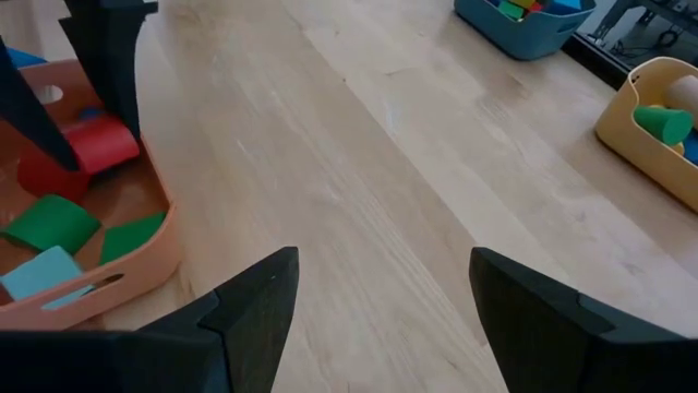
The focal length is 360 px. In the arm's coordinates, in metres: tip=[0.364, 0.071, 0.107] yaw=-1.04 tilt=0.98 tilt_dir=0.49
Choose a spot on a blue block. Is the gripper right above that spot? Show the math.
Blue block: at (51, 269)
Where the gripper would land: (357, 347)
Gap right in the picture ≈ -0.165 m
Gap up in the picture ≈ 0.027 m
Picture right, in the arm's axes = (cos(yaw), sin(yaw)) = (cos(-1.04), sin(-1.04)) = (0.506, -0.862)
Picture up, in the arm's axes = (-sin(yaw), cos(yaw)) = (0.862, 0.506)
Move = gap right × picture right + gap up × picture up = -0.165 × (0.506, -0.862) + 0.027 × (0.862, 0.506) = (-0.060, 0.156) m
Goal = tip + move = (0.364, 0.071) + (-0.060, 0.156) = (0.304, 0.227) m
Distance to move = √((-0.060)² + 0.156²) = 0.167 m
Lined up (within 0.02 m)? 0.167 ≥ 0.02, so no
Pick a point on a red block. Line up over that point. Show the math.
Red block: at (100, 138)
Where the gripper would land: (357, 347)
Gap right in the picture ≈ -0.149 m
Gap up in the picture ≈ 0.091 m
Picture right, in the arm's axes = (cos(yaw), sin(yaw)) = (cos(-1.04), sin(-1.04)) = (0.506, -0.862)
Picture up, in the arm's axes = (-sin(yaw), cos(yaw)) = (0.862, 0.506)
Move = gap right × picture right + gap up × picture up = -0.149 × (0.506, -0.862) + 0.091 × (0.862, 0.506) = (0.003, 0.174) m
Goal = tip + move = (0.364, 0.071) + (0.003, 0.174) = (0.367, 0.245) m
Distance to move = √(0.003² + 0.174²) = 0.174 m
Lined up before moving (within 0.02 m)? 0.174 ≥ 0.02, so no
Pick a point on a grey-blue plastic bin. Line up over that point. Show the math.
Grey-blue plastic bin: at (529, 38)
Where the gripper would land: (357, 347)
Gap right in the picture ≈ 0.189 m
Gap up in the picture ≈ 0.322 m
Picture right, in the arm's axes = (cos(yaw), sin(yaw)) = (cos(-1.04), sin(-1.04)) = (0.506, -0.862)
Picture up, in the arm's axes = (-sin(yaw), cos(yaw)) = (0.862, 0.506)
Move = gap right × picture right + gap up × picture up = 0.189 × (0.506, -0.862) + 0.322 × (0.862, 0.506) = (0.373, 0.000) m
Goal = tip + move = (0.364, 0.071) + (0.373, 0.000) = (0.737, 0.071) m
Distance to move = √(0.373² + 0.000²) = 0.373 m
Lined up before moving (within 0.02 m)? 0.373 ≥ 0.02, so no
